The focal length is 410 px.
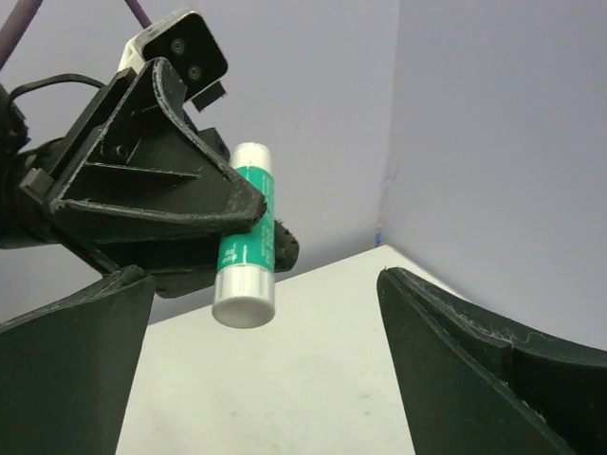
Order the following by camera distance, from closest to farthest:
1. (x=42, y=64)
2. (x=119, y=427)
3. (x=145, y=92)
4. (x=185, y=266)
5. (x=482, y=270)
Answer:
(x=119, y=427)
(x=185, y=266)
(x=145, y=92)
(x=42, y=64)
(x=482, y=270)

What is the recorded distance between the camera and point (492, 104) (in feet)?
2.019

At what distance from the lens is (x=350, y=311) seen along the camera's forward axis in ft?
2.380

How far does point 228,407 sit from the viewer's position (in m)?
0.549

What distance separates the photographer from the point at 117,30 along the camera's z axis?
1.666 ft

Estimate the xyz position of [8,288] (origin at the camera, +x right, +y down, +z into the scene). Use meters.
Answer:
(-0.435, 0.090, 0.570)

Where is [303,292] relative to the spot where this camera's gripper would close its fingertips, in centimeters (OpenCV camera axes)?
(1.3, 10.3, 62.0)

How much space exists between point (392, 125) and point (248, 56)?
32.5cm

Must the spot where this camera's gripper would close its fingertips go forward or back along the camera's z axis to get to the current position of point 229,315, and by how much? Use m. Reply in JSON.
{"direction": "back", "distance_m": 0.023}

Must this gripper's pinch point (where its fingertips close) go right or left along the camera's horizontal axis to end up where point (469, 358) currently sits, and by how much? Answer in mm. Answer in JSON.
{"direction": "right", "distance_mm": 48}

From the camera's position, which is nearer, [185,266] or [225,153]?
[185,266]

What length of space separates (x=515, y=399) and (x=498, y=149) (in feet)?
2.069

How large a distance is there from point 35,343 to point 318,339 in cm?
61.2

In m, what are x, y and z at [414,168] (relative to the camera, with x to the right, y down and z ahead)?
(0.208, -0.111, 0.790)

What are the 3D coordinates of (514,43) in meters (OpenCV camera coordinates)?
(0.280, -0.245, 0.564)

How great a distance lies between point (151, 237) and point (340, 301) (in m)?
0.623

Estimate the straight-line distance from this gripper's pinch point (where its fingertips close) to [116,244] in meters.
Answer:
0.070

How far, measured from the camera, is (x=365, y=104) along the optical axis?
0.772 metres

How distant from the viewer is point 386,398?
1.874ft

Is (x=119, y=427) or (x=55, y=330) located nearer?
(x=55, y=330)

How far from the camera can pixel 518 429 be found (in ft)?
0.227

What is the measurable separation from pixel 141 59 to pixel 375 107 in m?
0.622

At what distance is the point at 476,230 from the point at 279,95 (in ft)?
1.296

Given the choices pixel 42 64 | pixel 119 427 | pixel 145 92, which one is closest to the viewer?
pixel 119 427

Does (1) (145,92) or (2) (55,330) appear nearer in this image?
(2) (55,330)

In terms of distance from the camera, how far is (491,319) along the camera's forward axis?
0.315ft

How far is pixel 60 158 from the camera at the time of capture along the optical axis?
166 millimetres
